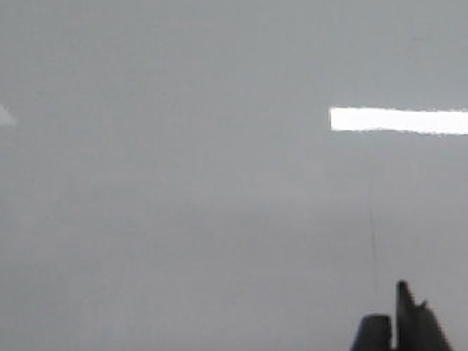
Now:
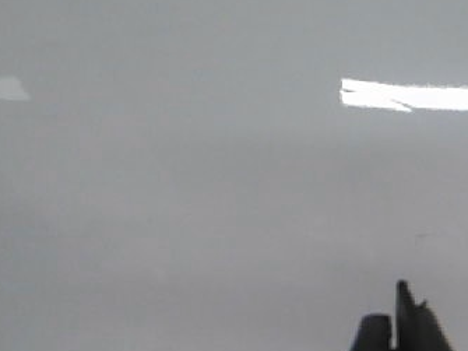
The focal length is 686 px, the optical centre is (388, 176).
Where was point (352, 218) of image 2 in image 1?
[342, 16]
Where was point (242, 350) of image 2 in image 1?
[222, 160]
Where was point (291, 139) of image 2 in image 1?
out of view
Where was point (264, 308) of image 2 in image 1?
[246, 114]
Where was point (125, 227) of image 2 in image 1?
[94, 26]
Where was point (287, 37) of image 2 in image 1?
out of view
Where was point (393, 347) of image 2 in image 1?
on the gripper
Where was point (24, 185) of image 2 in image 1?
out of view
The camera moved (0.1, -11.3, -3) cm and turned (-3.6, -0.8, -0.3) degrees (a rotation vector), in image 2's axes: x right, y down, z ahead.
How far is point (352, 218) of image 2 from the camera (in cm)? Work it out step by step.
In image 1: (342, 16)
Lens distortion: small
Corrected for the turn = (342, 16) rotated by (3.6, 0.8, 0.3) degrees = (352, -30)
Disparity in y = -30 - 218 = -248 px
Pixels from centre = -30 - 176 = -206 px
Depth = (focal length · move down - pixels from centre · move ahead) / disparity = (686 · (-11.3) - (-206) · (-3)) / (-248) = (-7751.8 - 618) / (-248) = -8369.8 / (-248) = 33.7 cm
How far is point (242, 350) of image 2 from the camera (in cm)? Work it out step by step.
In image 1: (222, 160)
Lens distortion: small
Corrected for the turn = (222, 160) rotated by (3.6, 0.8, 0.3) degrees = (232, 116)
Disparity in y = 116 - 350 = -234 px
Pixels from centre = 116 - 176 = -60 px
Depth = (focal length · move down - pixels from centre · move ahead) / disparity = (686 · (-11.3) - (-60) · (-3)) / (-234) = (-7751.8 - 180) / (-234) = -7931.8 / (-234) = 33.9 cm
